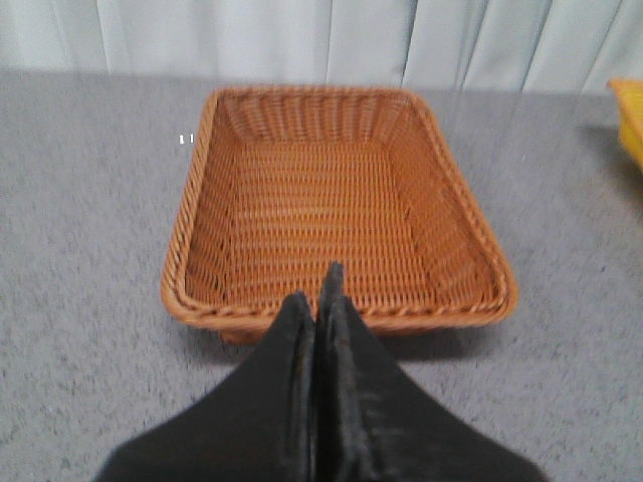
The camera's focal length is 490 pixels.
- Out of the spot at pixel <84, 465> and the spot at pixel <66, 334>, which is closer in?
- the spot at pixel <84, 465>
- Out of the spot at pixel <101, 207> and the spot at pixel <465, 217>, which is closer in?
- the spot at pixel <465, 217>
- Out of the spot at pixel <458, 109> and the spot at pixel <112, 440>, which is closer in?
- the spot at pixel <112, 440>
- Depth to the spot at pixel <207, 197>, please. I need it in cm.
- about 42.4 cm
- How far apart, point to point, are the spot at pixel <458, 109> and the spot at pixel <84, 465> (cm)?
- about 60.0 cm
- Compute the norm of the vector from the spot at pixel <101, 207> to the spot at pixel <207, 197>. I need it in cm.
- about 12.9 cm
